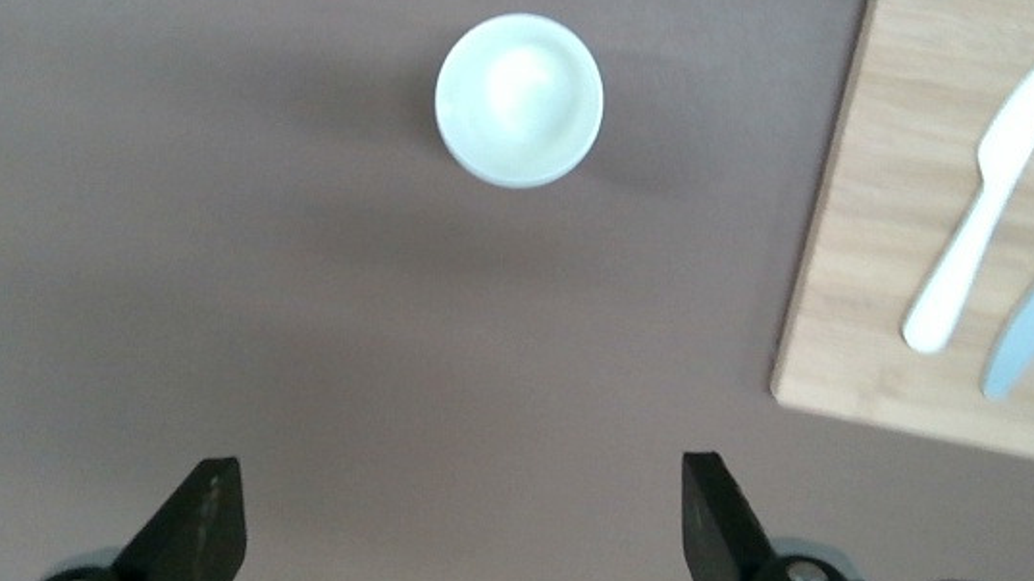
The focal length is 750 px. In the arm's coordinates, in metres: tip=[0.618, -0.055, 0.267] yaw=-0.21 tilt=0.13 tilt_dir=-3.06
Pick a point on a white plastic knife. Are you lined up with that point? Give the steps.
White plastic knife: pixel (1017, 126)
Going straight down, the gripper lands at: (545, 230)
Gap right in the image ~ 0.237 m
Gap up in the image ~ 0.058 m
Image right, in the arm's axes = (cos(yaw), sin(yaw)) = (cos(-0.21), sin(-0.21)) = (0.978, -0.208)
Image up, in the arm's axes = (-sin(yaw), cos(yaw)) = (0.208, 0.978)
Move = gap right * image right + gap up * image up = 0.237 * (0.978, -0.208) + 0.058 * (0.208, 0.978) = (0.244, 0.007) m
Target = tip + move = (0.618, -0.055) + (0.244, 0.007) = (0.862, -0.048) m
Length of the move = sqrt(0.244**2 + 0.007**2) = 0.244 m
Lined up (within 0.02 m)? 0.244 >= 0.02, so no
